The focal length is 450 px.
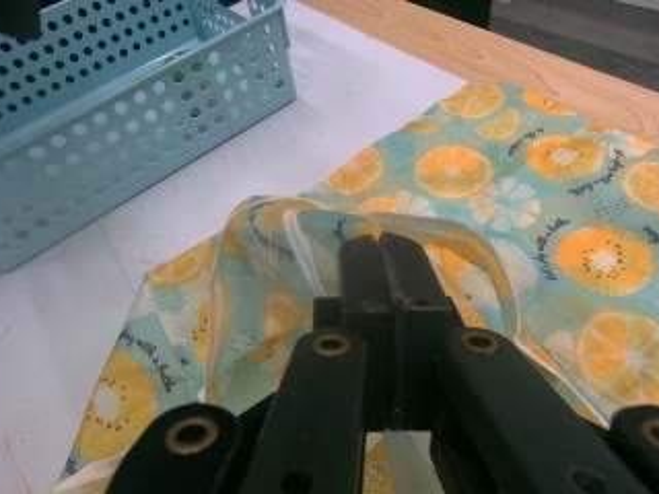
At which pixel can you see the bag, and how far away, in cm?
(620, 237), 24.5 cm

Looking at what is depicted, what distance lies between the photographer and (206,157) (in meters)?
0.366

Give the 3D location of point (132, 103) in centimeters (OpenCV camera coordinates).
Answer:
(-13.3, -9.7, 30.5)

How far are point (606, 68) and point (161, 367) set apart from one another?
5.119 ft

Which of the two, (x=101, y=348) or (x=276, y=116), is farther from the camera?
(x=276, y=116)

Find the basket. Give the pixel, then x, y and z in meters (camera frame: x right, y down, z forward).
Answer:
(106, 114), at (-0.148, -0.088, 0.298)

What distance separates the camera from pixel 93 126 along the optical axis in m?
0.298

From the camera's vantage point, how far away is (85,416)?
0.698 feet

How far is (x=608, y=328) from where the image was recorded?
0.217 meters

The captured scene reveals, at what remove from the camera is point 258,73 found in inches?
13.95

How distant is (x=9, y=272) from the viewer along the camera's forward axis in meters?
0.327

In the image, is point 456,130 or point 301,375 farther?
point 456,130

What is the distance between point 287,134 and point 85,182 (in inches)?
6.03

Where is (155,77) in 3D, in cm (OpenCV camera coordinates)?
(-11.7, -11.5, 30.2)

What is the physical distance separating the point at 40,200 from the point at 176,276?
157 mm

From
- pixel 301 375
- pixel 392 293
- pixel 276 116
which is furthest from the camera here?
pixel 276 116

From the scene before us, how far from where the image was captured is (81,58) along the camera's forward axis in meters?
0.450

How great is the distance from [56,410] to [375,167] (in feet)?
0.804

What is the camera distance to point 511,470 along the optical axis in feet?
0.160
